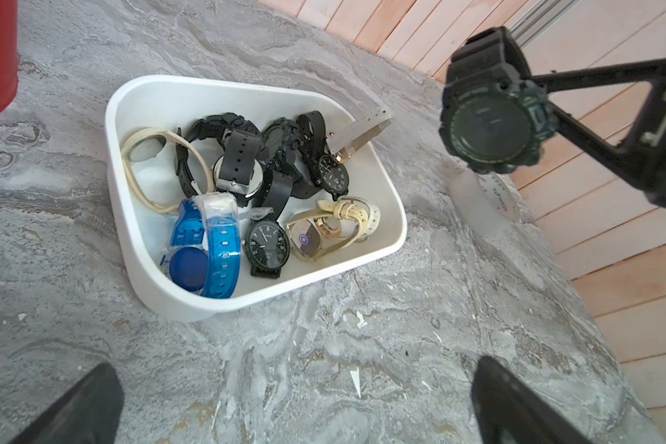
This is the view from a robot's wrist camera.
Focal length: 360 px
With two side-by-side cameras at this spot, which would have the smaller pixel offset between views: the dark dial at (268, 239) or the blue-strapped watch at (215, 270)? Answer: the dark dial
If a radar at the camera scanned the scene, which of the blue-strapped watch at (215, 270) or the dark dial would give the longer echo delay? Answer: the dark dial
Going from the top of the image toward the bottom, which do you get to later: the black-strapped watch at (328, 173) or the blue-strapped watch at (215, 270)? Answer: the blue-strapped watch
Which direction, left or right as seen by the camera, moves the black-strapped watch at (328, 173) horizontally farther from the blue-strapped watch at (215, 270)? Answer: right
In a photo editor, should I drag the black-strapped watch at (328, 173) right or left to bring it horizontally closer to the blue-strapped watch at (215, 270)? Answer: left
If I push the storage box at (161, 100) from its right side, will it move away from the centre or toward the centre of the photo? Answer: away from the centre
